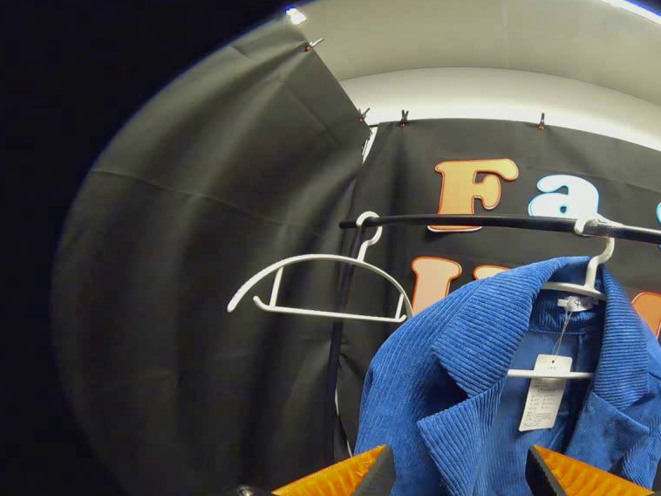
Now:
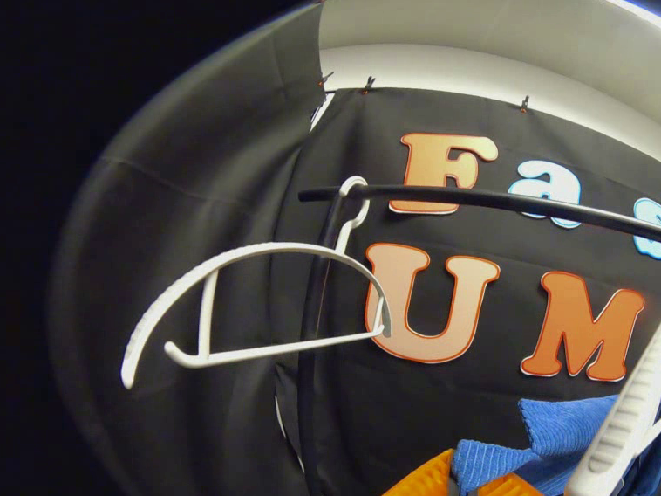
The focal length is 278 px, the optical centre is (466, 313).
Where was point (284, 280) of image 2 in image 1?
[348, 286]
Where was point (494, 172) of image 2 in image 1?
[516, 190]
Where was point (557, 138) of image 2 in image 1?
[575, 151]
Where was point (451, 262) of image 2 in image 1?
[478, 271]
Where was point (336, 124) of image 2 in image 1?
[383, 156]
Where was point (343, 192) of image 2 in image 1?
[358, 223]
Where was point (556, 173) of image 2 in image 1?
[574, 185]
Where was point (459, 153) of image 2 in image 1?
[484, 175]
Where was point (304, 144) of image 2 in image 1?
[359, 175]
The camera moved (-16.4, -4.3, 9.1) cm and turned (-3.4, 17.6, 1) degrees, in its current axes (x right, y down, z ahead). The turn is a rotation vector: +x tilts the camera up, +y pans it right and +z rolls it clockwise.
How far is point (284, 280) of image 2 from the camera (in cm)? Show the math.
Match in image 1: (348, 286)
Lens distortion: too large to triangulate
Estimated depth: about 57.7 cm
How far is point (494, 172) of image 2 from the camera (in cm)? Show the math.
Match in image 1: (516, 190)
Lens distortion: too large to triangulate
Estimated depth: about 65.4 cm
